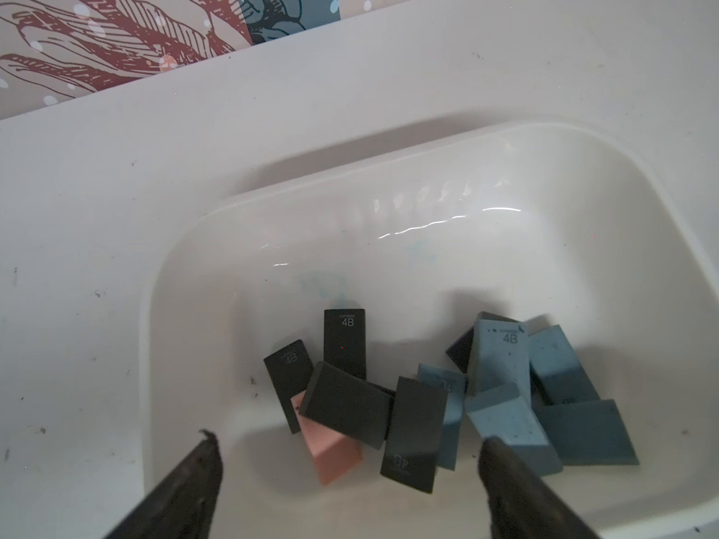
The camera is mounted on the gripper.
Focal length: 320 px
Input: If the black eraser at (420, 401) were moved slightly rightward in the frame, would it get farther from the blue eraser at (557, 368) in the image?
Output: No
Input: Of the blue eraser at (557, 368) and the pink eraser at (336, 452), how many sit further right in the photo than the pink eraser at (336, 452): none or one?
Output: One
